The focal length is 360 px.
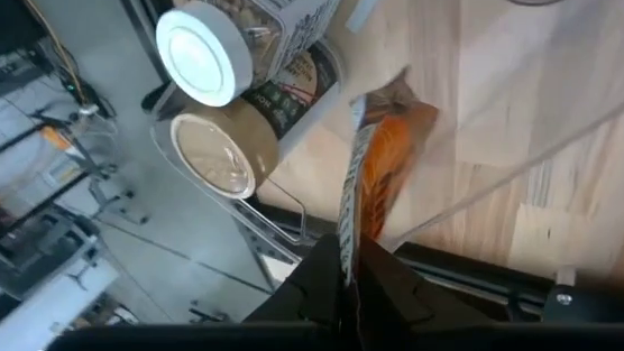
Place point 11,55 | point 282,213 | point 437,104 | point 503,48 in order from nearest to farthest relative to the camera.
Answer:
point 503,48, point 437,104, point 282,213, point 11,55

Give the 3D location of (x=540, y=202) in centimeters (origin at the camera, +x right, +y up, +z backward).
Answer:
(15.5, -1.8, -24.4)

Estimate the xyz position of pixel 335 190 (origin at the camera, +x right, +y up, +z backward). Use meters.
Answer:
(0.022, -0.014, -0.351)

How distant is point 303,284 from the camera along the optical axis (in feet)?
0.233

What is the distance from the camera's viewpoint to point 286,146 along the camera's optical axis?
208 mm

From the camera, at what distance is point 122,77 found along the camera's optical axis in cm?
208.9

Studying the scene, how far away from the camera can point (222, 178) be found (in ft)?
0.685

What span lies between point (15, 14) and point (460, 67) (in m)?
2.744

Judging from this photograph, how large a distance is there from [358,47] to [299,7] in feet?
0.238

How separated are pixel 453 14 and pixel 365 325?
0.597ft

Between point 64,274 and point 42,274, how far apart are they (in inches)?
6.67

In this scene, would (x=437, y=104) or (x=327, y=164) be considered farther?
(x=327, y=164)

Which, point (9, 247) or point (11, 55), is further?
point (9, 247)

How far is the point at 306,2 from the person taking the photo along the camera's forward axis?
0.603 ft

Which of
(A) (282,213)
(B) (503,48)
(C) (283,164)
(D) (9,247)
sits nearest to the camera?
(B) (503,48)

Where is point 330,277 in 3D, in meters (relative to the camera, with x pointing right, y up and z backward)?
(0.004, -0.021, -0.074)

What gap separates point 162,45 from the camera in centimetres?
16.5

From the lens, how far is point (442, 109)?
23.8 centimetres

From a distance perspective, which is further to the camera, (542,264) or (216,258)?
(216,258)

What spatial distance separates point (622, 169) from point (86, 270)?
12.237ft

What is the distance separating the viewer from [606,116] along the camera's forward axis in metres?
0.191

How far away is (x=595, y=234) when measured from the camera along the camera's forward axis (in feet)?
0.781

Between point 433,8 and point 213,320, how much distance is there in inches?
194.91
